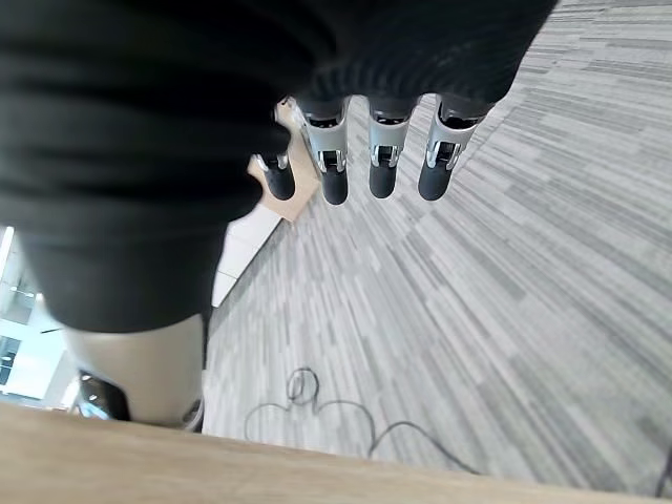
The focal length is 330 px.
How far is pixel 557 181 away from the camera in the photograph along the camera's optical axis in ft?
2.869

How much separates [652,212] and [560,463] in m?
0.540

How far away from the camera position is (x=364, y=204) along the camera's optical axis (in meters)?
1.616

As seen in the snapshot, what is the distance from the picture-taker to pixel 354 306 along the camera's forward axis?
1333 mm

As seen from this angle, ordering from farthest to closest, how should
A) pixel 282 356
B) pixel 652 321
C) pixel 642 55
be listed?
1. pixel 282 356
2. pixel 642 55
3. pixel 652 321

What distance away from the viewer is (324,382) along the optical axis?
1279mm

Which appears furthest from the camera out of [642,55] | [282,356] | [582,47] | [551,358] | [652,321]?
[282,356]

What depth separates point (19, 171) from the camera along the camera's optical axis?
45 mm

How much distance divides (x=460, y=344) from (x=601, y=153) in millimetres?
588

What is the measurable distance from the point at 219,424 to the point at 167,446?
198.4cm

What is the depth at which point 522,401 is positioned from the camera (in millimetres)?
718

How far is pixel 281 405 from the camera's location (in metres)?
1.458

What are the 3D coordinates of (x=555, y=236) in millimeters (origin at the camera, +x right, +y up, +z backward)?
(582, 80, -814)

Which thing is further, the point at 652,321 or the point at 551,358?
the point at 551,358

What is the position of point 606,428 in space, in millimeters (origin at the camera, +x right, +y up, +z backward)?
(518, -287, -591)

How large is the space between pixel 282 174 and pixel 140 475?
13.2cm

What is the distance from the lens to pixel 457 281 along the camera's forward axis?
98.7 cm

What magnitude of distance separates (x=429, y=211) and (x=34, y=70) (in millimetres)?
1275

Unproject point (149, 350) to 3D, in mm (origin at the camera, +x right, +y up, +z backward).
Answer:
(-33, -16, -64)

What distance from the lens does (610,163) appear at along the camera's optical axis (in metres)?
0.784

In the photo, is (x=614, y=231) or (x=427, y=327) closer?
(x=614, y=231)

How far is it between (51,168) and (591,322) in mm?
879

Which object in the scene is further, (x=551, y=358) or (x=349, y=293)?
(x=349, y=293)
